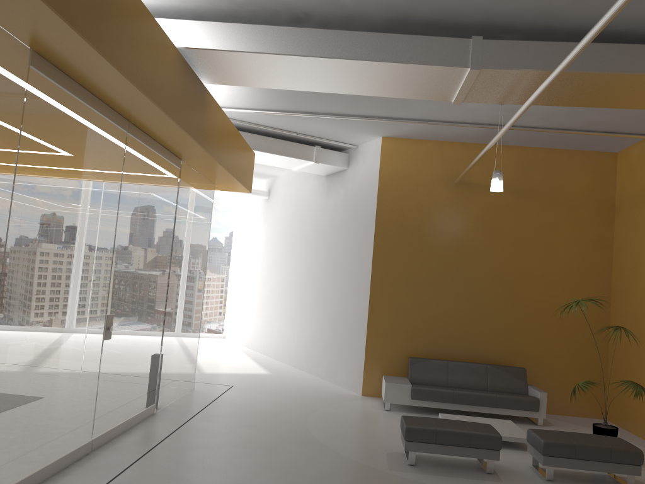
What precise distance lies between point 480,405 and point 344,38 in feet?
18.6

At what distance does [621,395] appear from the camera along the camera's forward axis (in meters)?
8.77

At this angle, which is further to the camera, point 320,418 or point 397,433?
point 320,418

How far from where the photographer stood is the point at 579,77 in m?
5.48

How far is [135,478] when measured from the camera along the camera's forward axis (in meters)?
4.82

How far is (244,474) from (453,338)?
526cm

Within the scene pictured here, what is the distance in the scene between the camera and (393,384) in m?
8.47

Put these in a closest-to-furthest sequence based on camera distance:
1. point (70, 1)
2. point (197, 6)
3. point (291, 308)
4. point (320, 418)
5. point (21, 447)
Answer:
point (70, 1) < point (21, 447) < point (197, 6) < point (320, 418) < point (291, 308)

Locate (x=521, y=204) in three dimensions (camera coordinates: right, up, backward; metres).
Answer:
(3.43, 0.64, -9.61)

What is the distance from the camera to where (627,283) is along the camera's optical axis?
888 centimetres

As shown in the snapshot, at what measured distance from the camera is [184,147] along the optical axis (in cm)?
661

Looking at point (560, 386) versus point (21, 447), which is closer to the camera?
point (21, 447)

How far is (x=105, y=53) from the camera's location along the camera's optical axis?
159 inches

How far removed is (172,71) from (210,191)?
3577 millimetres

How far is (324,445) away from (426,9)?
474 centimetres

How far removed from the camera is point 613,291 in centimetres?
932

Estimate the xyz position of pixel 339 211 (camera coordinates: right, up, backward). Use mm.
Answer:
(329, 602, -11002)

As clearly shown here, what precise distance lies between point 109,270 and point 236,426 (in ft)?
8.43

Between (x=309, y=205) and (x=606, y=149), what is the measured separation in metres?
5.88

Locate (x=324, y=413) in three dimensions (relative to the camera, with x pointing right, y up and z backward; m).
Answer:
(0.02, -2.43, -7.92)

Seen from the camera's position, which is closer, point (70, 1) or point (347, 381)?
point (70, 1)

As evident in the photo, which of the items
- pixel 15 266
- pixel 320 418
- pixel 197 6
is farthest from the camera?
pixel 320 418

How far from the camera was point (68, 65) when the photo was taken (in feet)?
13.9
